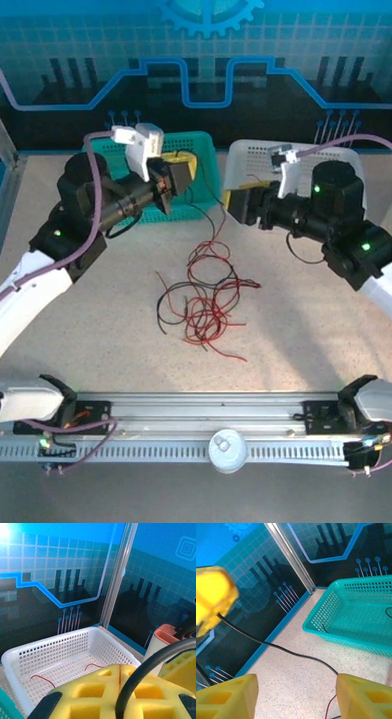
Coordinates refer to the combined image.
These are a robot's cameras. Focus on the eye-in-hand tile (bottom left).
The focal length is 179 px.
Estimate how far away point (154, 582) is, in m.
0.761
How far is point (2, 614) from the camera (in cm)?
52.1
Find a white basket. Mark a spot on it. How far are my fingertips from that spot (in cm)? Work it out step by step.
Where the fingertips would meet: at (119, 674), depth ≈ 9.3 cm
White basket: at (53, 643), depth ≈ 58.1 cm
Forward = object depth - fingertip depth = 58.1 - 9.3 = 48.8 cm
Right of the fingertips ≈ -21.0 cm
Down from the fingertips ≈ 7.9 cm
Total distance = sqrt(forward^2 + right^2 + down^2) = sqrt(48.8^2 + (-21.0)^2 + 7.9^2) = 53.7 cm
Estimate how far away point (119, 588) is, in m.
0.876
